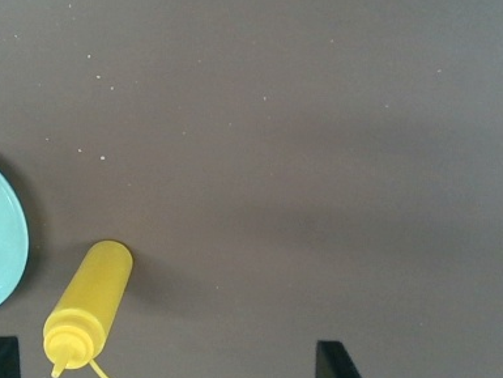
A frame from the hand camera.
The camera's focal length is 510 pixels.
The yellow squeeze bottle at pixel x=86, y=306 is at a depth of 39 cm.
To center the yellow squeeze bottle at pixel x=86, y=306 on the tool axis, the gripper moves 8 cm left and 8 cm down.
